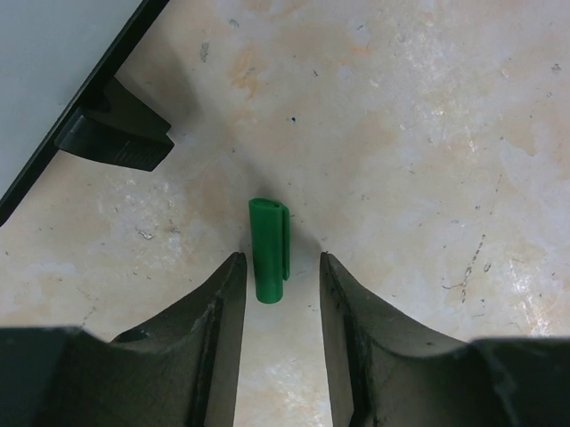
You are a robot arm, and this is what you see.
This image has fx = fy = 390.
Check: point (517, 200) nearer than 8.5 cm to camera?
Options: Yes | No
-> No
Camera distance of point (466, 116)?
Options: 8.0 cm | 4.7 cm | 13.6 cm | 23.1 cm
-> 13.6 cm
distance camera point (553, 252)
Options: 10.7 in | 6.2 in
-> 6.2 in
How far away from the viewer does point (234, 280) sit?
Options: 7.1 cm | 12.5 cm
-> 12.5 cm
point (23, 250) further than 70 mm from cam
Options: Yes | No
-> Yes
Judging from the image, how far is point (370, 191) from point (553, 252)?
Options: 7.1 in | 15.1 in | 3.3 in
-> 3.3 in
